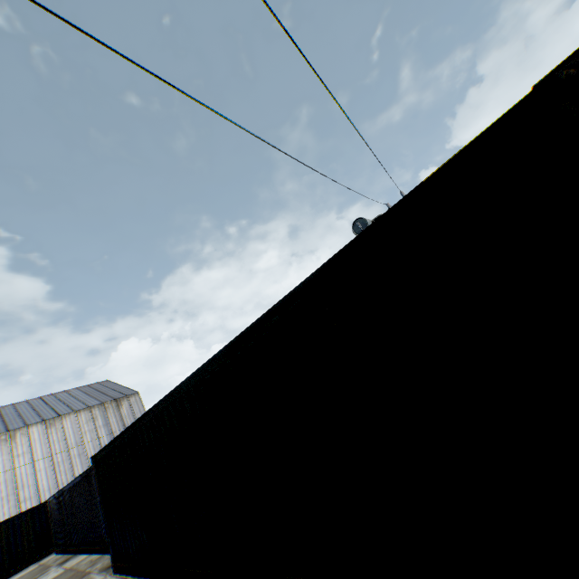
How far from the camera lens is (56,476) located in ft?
97.8

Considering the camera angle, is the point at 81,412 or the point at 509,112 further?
the point at 81,412

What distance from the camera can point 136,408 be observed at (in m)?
38.4

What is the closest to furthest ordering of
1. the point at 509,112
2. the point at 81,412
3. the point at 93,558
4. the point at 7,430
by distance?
the point at 509,112
the point at 93,558
the point at 7,430
the point at 81,412

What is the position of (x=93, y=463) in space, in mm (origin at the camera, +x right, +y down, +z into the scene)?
(-5756, 5118, 8508)

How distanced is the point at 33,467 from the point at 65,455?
2601 millimetres

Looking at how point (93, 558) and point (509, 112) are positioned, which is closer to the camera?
point (509, 112)

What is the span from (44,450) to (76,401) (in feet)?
27.7

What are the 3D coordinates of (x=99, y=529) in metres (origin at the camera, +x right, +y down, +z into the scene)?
(-7.23, 9.16, 11.04)

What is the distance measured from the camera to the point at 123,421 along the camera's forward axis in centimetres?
3659

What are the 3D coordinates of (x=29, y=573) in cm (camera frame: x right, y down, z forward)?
(-1324, 1444, 1474)

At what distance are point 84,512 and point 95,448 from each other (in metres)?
26.0

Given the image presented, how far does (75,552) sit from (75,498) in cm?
308

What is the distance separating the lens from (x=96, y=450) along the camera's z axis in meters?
33.0

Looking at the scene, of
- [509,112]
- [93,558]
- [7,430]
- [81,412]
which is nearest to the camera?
[509,112]

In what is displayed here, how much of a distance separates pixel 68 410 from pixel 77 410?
1.37 m

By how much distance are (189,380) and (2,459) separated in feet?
128

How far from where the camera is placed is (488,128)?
1.96m

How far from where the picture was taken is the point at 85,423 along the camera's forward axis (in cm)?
3431

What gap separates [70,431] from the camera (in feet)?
108

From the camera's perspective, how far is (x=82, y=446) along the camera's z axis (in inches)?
1286

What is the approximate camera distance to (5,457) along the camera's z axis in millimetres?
28875
